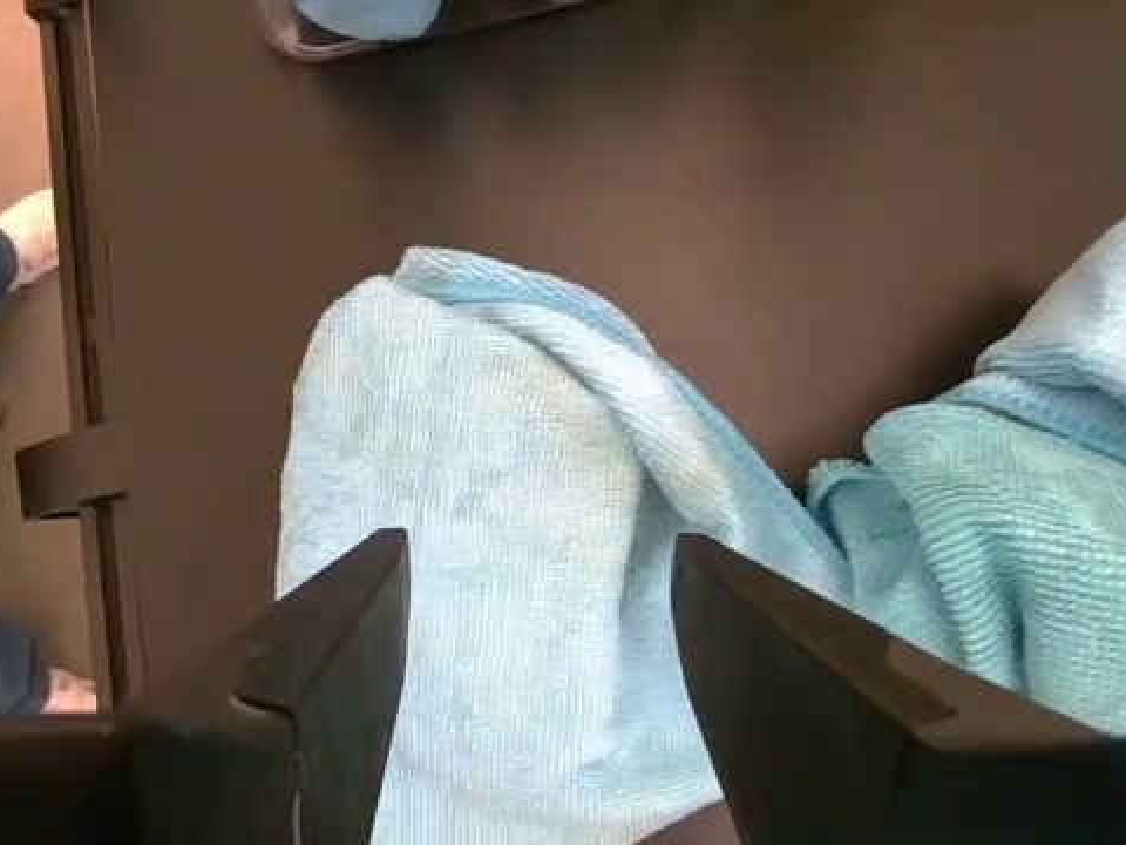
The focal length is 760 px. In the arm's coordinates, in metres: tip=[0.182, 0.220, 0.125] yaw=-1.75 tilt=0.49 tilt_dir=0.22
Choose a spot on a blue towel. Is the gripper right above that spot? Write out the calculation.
Blue towel: pixel (1084, 447)
Going straight down, the gripper lands at: (593, 526)
Error right in the picture ≈ 0.108 m
Error up in the picture ≈ 0.020 m
Picture right, in the arm's axes = (cos(yaw), sin(yaw)) = (cos(-1.75), sin(-1.75)) = (-0.178, -0.984)
Picture up, in the arm's axes = (-sin(yaw), cos(yaw)) = (0.984, -0.178)
Move = error right · picture right + error up · picture up = 0.108 · (-0.178, -0.984) + 0.020 · (0.984, -0.178) = (0.000, -0.110) m
Target = tip + move = (0.182, 0.220) + (0.000, -0.110) = (0.182, 0.110) m
Length of the move = √(0.000² + (-0.110)²) = 0.110 m
Lined up (within 0.02 m)? 0.110 ≥ 0.02, so no
